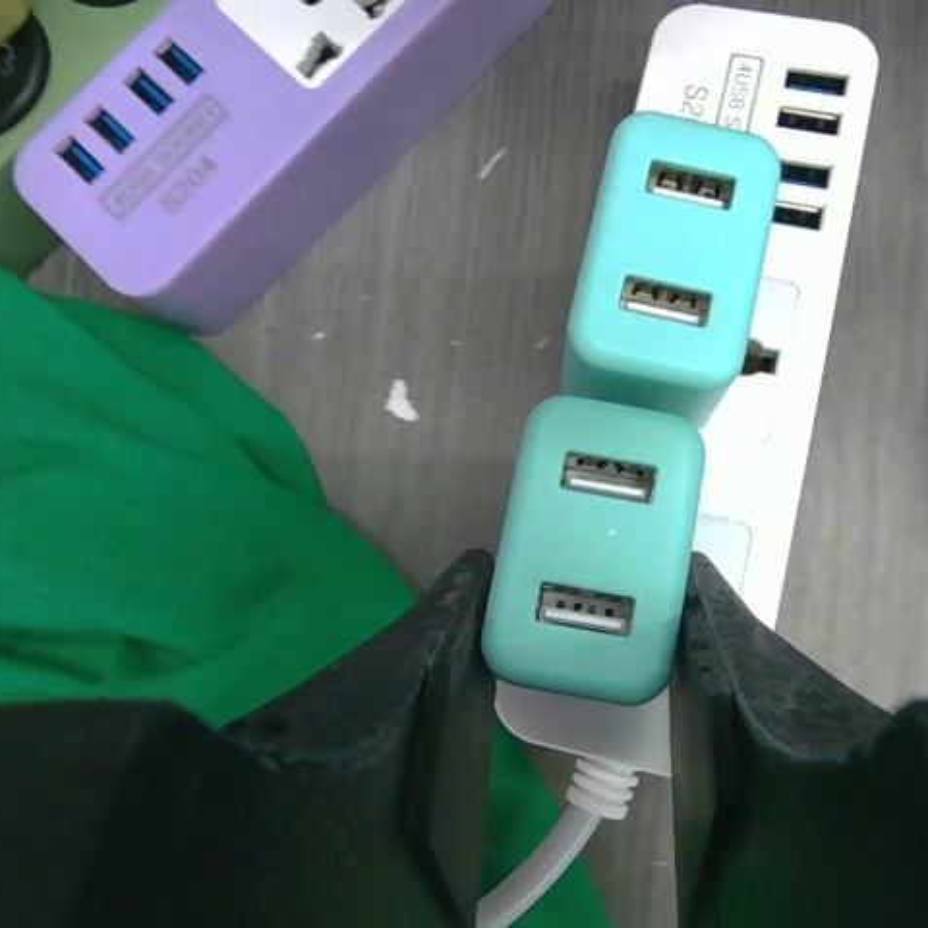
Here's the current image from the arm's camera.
<question>To drag the white power strip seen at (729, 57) toward the centre of the photo, which way should it be pulled, right or left? Format: JSON</question>
<answer>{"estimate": "left"}</answer>
<question>To grab the white power strip, should the gripper move toward the left or right side of the image? Format: JSON</question>
<answer>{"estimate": "right"}</answer>
<question>Is the sign of range_to(the white power strip) minus range_to(the plug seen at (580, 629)) positive or negative? Format: JSON</question>
<answer>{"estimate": "positive"}</answer>
<question>Suppose a laser rangefinder on the camera measures both. Which reflection returns sooner, the white power strip or the plug? Format: JSON</question>
<answer>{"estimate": "the plug"}</answer>
